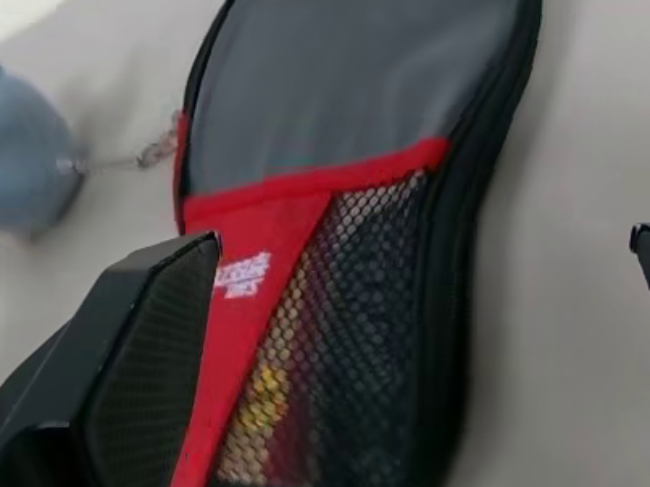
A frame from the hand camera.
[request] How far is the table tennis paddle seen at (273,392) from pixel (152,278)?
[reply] about 13.4 cm
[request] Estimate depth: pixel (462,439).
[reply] about 18.7 cm
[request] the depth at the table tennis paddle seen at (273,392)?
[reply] about 20.6 cm
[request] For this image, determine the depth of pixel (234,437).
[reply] about 21.0 cm
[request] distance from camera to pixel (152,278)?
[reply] about 7.9 cm
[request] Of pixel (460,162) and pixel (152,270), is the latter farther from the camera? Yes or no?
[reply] no
